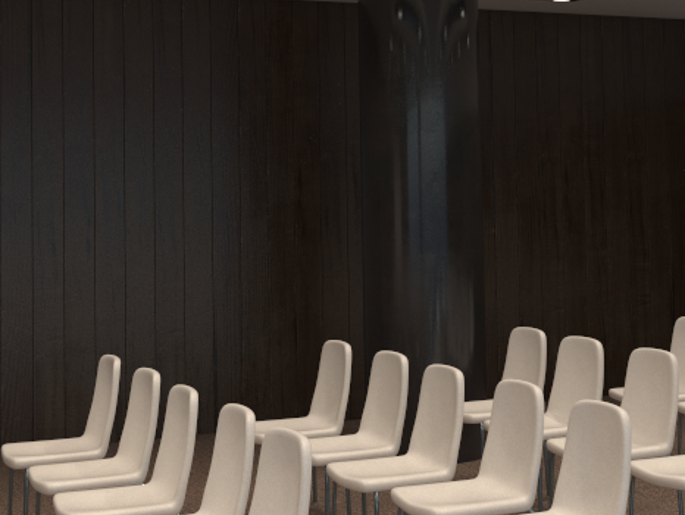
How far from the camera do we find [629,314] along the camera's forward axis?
35.6 ft

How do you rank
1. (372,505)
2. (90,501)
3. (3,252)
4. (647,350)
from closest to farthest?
(90,501)
(647,350)
(372,505)
(3,252)

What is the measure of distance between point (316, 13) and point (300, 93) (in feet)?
2.03

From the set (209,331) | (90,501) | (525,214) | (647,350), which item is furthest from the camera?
(525,214)

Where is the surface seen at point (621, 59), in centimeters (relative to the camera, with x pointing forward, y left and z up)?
(1073, -235, 166)

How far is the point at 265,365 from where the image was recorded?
9.54m

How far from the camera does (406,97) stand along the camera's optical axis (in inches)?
318

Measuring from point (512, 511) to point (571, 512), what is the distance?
12.2 inches

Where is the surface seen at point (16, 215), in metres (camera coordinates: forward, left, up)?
(8.77, 2.21, 0.29)

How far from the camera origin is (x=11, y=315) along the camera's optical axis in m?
8.78

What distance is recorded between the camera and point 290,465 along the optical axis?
437 centimetres

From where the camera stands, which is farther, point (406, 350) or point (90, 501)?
point (406, 350)

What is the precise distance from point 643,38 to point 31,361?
567 centimetres

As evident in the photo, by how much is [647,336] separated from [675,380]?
480 cm

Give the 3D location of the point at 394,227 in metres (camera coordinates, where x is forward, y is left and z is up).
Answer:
(8.14, -0.33, 0.20)

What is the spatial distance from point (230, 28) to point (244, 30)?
0.11 metres

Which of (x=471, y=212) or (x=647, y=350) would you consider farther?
(x=471, y=212)

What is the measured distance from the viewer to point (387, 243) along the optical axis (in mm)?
8183

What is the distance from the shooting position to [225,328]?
940 centimetres

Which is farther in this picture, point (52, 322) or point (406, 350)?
point (52, 322)

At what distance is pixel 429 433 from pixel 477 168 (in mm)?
2703

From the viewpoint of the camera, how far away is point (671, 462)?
19.2 ft

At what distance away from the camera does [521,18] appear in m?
10.3
